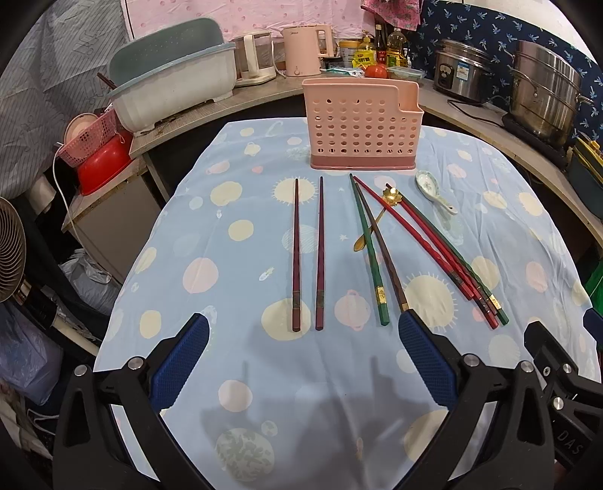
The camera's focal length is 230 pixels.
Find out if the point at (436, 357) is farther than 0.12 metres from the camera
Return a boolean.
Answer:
false
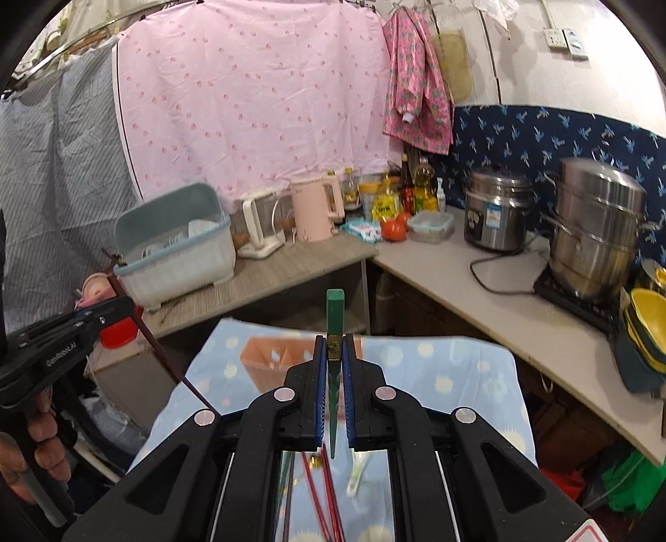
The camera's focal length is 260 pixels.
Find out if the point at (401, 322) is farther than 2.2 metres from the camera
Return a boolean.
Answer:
false
